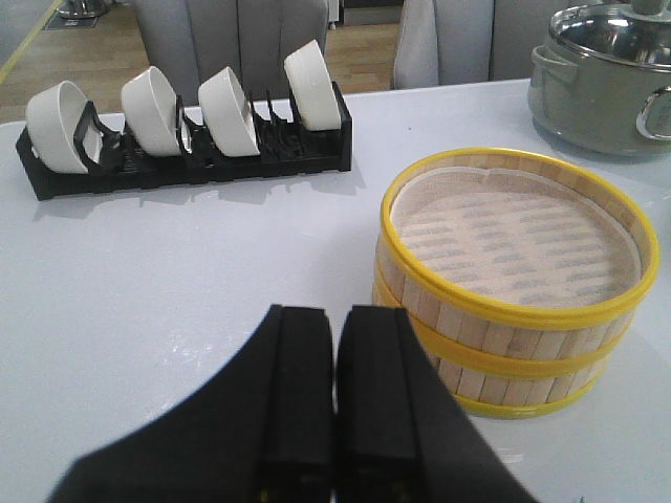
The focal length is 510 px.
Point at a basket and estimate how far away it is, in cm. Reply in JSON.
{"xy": [518, 261], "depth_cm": 43.8}
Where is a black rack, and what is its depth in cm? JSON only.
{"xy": [291, 151], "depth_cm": 70.8}
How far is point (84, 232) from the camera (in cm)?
60.6
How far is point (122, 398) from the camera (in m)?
0.438
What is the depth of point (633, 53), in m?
0.706
